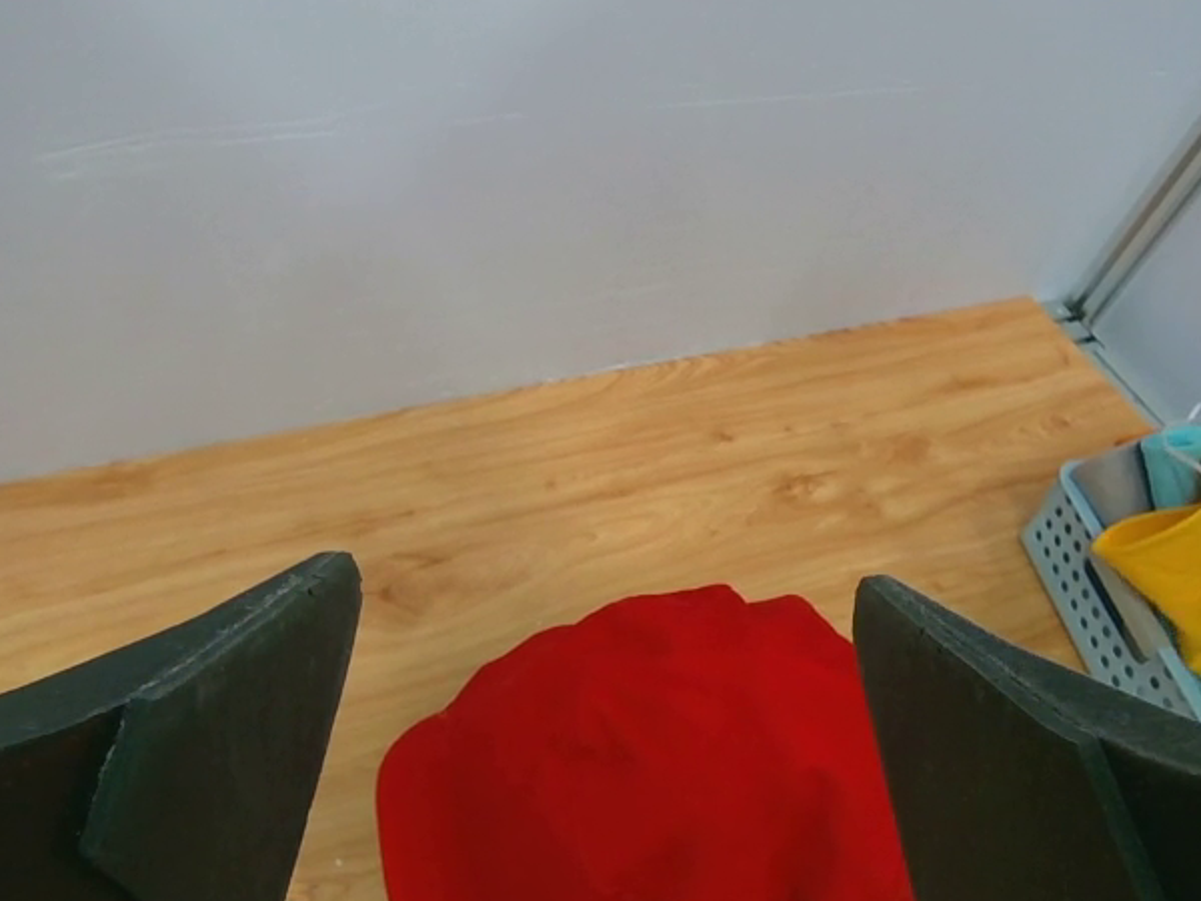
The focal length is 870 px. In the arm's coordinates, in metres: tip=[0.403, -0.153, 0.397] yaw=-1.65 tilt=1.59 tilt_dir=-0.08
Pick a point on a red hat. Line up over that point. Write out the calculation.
Red hat: at (631, 801)
Spot straight below the gripper: (538, 889)
Gap right in the picture ≈ 0.027 m
Gap up in the picture ≈ 0.019 m
Picture right, in the arm's axes = (cos(yaw), sin(yaw)) = (cos(-1.65), sin(-1.65)) = (-0.079, -0.997)
Picture up, in the arm's axes = (-sin(yaw), cos(yaw)) = (0.997, -0.079)
Move = gap right × picture right + gap up × picture up = 0.027 × (-0.079, -0.997) + 0.019 × (0.997, -0.079) = (0.017, -0.028) m
New position = tip + move = (0.403, -0.153) + (0.017, -0.028) = (0.420, -0.181) m
Length of the move = √(0.017² + (-0.028)²) = 0.033 m
Lined up already (within 0.02 m)? 0.033 ≥ 0.02, so no
